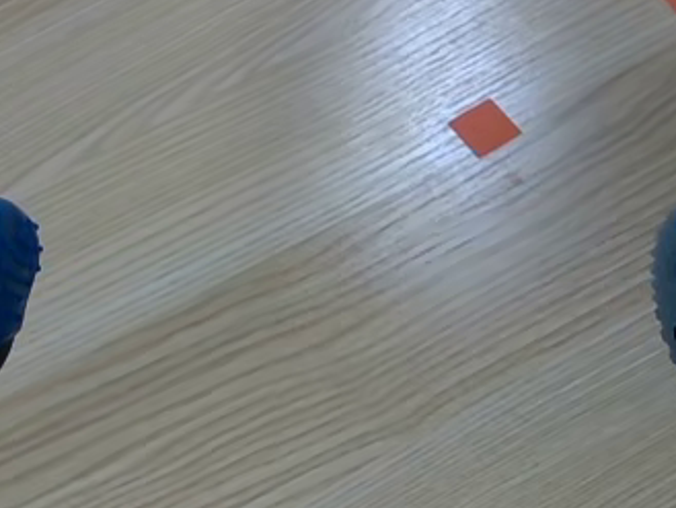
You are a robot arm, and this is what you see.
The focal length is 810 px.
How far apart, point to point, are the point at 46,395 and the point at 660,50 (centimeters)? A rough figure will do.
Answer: 27 centimeters
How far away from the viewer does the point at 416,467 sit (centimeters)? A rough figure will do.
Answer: 28 centimeters
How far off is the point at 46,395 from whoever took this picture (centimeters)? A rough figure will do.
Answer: 30 centimeters
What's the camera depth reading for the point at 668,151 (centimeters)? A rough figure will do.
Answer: 31 centimeters
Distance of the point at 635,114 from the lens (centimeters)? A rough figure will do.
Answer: 31 centimeters
